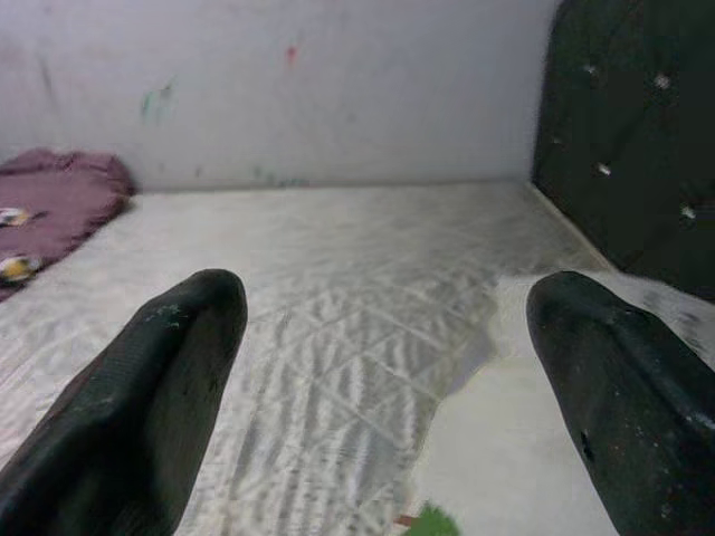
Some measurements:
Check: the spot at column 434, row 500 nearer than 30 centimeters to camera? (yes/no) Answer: No
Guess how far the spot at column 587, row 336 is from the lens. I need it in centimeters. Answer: About 8 centimeters
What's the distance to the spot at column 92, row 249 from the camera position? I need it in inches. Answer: About 43 inches
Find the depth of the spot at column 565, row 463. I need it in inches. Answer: About 14 inches
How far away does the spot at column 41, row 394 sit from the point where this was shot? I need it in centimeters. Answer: About 68 centimeters
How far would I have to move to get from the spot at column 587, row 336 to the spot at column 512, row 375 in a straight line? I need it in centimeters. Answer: About 41 centimeters
